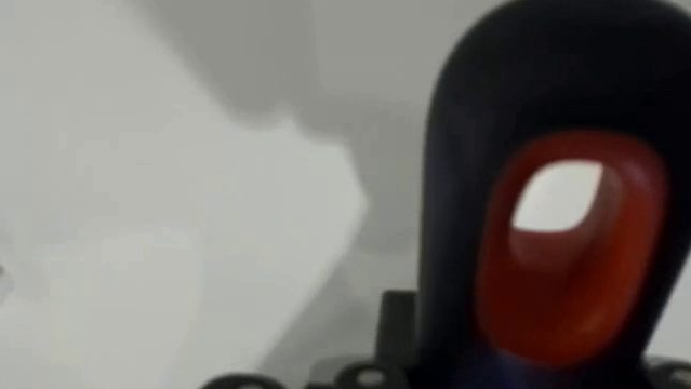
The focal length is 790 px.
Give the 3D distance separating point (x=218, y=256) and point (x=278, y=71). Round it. ~2 in
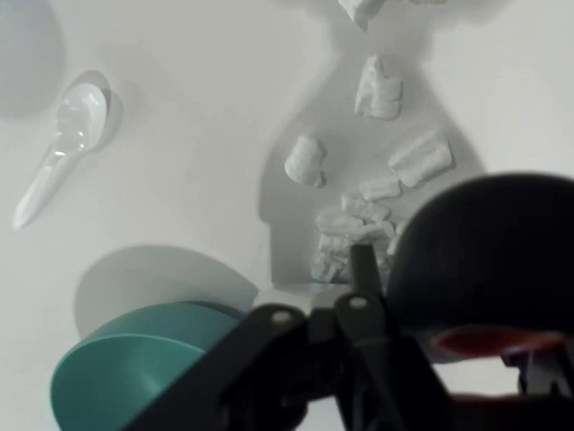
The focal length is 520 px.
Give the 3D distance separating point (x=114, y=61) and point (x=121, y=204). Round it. ~4 in
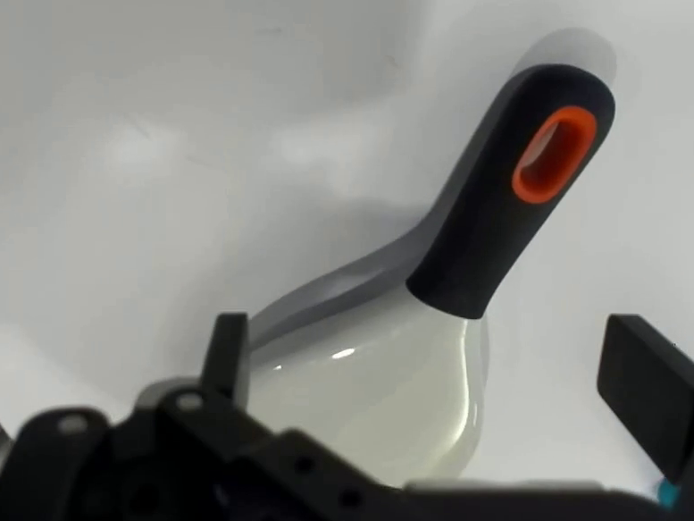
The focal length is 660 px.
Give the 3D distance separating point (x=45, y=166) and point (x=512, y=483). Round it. ~12 in
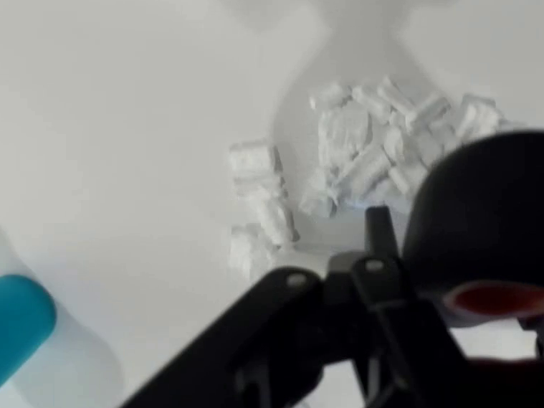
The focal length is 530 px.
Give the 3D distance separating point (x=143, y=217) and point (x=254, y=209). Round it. ~3 in
